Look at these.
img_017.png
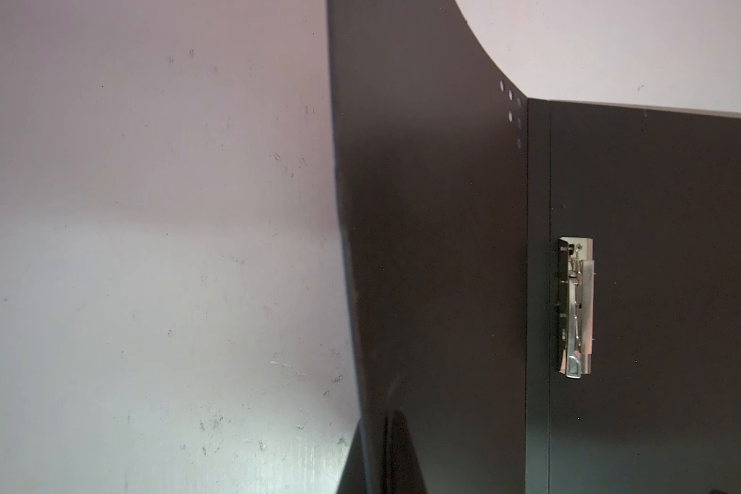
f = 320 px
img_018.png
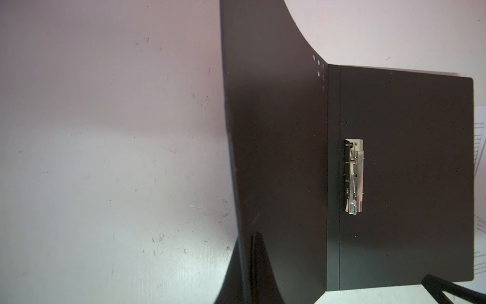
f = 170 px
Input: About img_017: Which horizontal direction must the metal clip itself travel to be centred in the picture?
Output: left
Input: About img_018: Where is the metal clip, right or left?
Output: right
